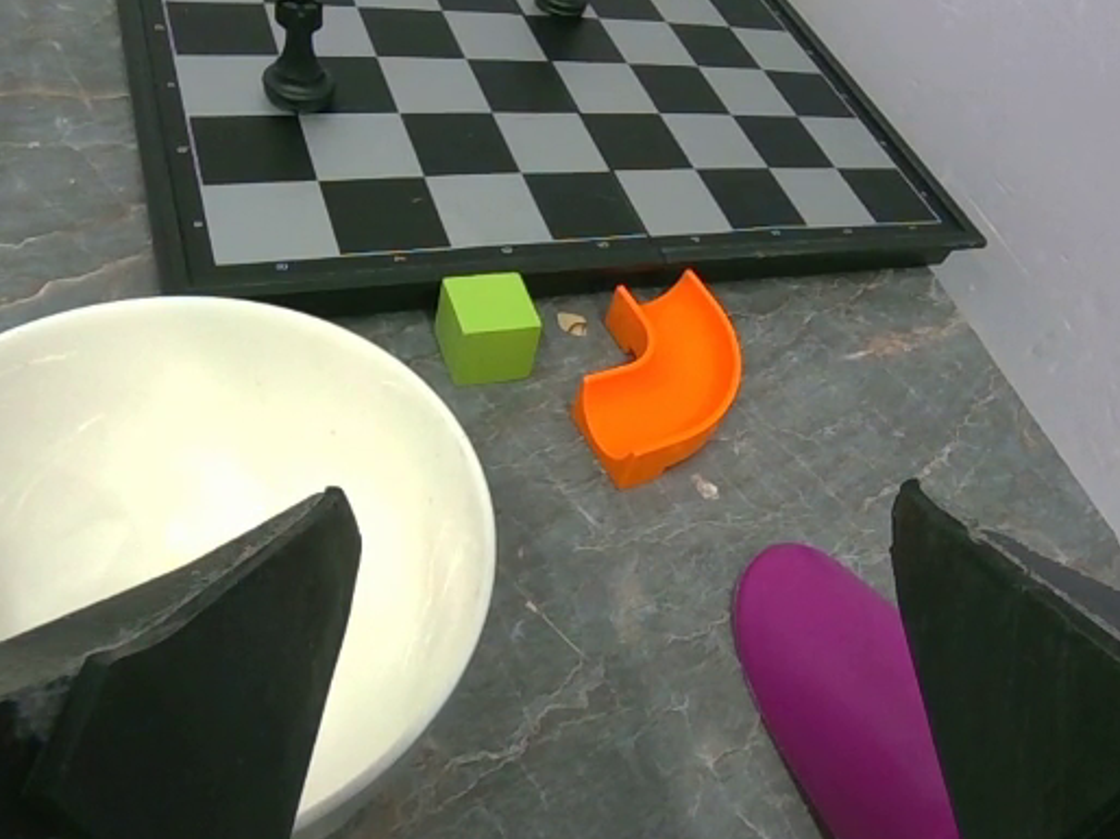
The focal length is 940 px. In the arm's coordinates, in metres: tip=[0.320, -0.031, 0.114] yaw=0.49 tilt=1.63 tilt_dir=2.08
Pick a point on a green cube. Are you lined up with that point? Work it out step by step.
Green cube: pixel (484, 304)
Spot straight below the gripper: (508, 764)
Gap right in the picture: about -0.024 m
Gap up in the picture: about 0.127 m
Picture right, in the arm's axes = (cos(yaw), sin(yaw)) = (cos(0.49), sin(0.49)) = (0.882, 0.471)
Picture up, in the arm's axes = (-sin(yaw), cos(yaw)) = (-0.471, 0.882)
Move = gap right * picture right + gap up * picture up = -0.024 * (0.882, 0.471) + 0.127 * (-0.471, 0.882) = (-0.081, 0.101) m
New position = tip + move = (0.320, -0.031) + (-0.081, 0.101) = (0.239, 0.070) m
Distance to move = sqrt((-0.081)^2 + 0.101^2) = 0.129 m
Lined up (within 0.02 m)? 0.129 >= 0.02, so no
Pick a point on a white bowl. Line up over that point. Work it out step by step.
White bowl: pixel (118, 432)
Spot straight below the gripper: (508, 764)
Gap right in the picture: about -0.097 m
Gap up in the picture: about 0.043 m
Picture right, in the arm's axes = (cos(yaw), sin(yaw)) = (cos(0.49), sin(0.49)) = (0.882, 0.471)
Picture up, in the arm's axes = (-sin(yaw), cos(yaw)) = (-0.471, 0.882)
Move = gap right * picture right + gap up * picture up = -0.097 * (0.882, 0.471) + 0.043 * (-0.471, 0.882) = (-0.106, -0.008) m
New position = tip + move = (0.320, -0.031) + (-0.106, -0.008) = (0.214, -0.039) m
Distance to move = sqrt((-0.106)^2 + (-0.008)^2) = 0.106 m
Lined up before moving (within 0.02 m)? 0.106 >= 0.02, so no
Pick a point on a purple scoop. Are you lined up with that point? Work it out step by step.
Purple scoop: pixel (824, 661)
Spot straight below the gripper: (508, 764)
Gap right in the picture: about 0.076 m
Gap up in the picture: about 0.028 m
Picture right, in the arm's axes = (cos(yaw), sin(yaw)) = (cos(0.49), sin(0.49)) = (0.882, 0.471)
Picture up, in the arm's axes = (-sin(yaw), cos(yaw)) = (-0.471, 0.882)
Move = gap right * picture right + gap up * picture up = 0.076 * (0.882, 0.471) + 0.028 * (-0.471, 0.882) = (0.054, 0.060) m
New position = tip + move = (0.320, -0.031) + (0.054, 0.060) = (0.374, 0.029) m
Distance to move = sqrt(0.054^2 + 0.060^2) = 0.081 m
Lined up (within 0.02 m)? 0.081 >= 0.02, so no
